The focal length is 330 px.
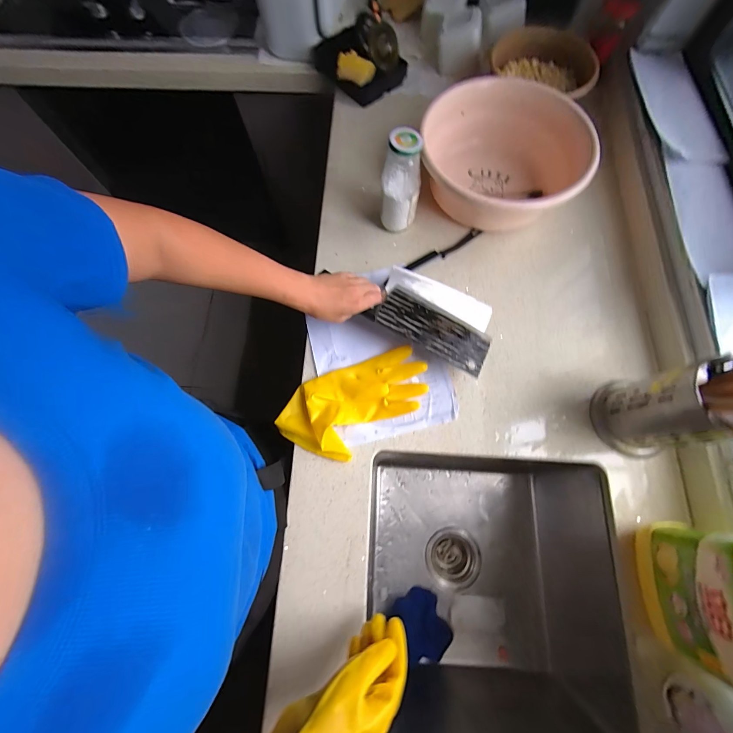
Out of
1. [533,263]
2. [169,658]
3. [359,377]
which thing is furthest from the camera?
[533,263]

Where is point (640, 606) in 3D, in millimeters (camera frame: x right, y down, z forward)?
(363, 317, 440)

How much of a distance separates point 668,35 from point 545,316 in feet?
2.089

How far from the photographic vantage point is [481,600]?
0.639m

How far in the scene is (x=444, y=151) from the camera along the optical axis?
0.678 m

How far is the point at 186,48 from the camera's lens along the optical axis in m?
0.810

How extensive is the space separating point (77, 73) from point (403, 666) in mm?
1401

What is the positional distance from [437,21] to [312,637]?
123.4 centimetres

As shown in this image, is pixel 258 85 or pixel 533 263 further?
pixel 258 85

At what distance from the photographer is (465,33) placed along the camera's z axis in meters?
0.722

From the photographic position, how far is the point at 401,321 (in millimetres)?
523

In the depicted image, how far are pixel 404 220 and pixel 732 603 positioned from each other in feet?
2.105

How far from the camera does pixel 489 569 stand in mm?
681

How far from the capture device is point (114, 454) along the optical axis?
0.179 metres

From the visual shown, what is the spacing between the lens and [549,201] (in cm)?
54.2

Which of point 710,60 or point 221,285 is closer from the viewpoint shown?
point 221,285

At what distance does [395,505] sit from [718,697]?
0.468 metres

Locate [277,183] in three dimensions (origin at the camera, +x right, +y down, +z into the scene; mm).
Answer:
(-295, -606, 1102)

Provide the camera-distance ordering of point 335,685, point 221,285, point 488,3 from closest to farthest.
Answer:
point 335,685 → point 221,285 → point 488,3

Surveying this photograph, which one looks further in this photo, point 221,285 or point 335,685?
point 221,285

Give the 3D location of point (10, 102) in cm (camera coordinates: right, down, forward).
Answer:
(-99.1, -73.4, 92.7)

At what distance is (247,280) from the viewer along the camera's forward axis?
409 millimetres

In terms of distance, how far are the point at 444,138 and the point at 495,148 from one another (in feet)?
0.359
